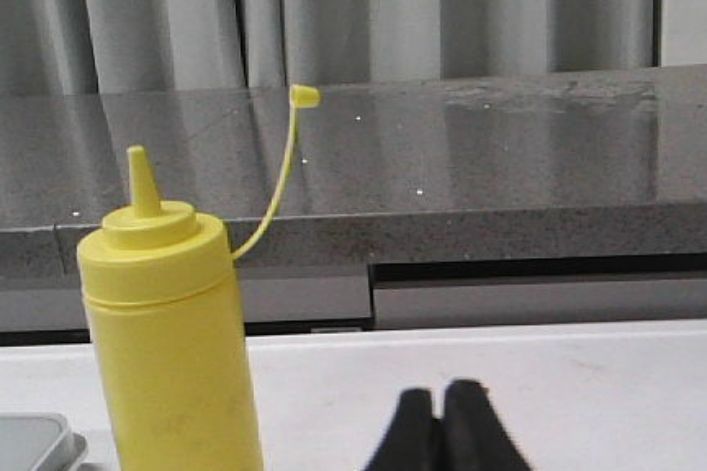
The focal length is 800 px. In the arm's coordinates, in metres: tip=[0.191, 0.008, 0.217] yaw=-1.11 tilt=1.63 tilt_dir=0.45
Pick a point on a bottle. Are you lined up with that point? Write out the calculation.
Bottle: pixel (175, 399)
Where the gripper would land if lowered straight down: below the image
Gap right in the image ≈ -0.125 m
Gap up in the image ≈ 0.206 m
Image right, in the arm's axes = (cos(yaw), sin(yaw)) = (cos(-1.11), sin(-1.11)) = (0.445, -0.896)
Image up, in the arm's axes = (-sin(yaw), cos(yaw)) = (0.896, 0.445)
Move = gap right × image right + gap up × image up = -0.125 × (0.445, -0.896) + 0.206 × (0.896, 0.445) = (0.129, 0.204) m
Target = tip + move = (0.191, 0.008) + (0.129, 0.204) = (0.320, 0.212) m
Length of the move = √(0.129² + 0.204²) = 0.241 m
Lined up (within 0.02 m)? 0.241 ≥ 0.02, so no
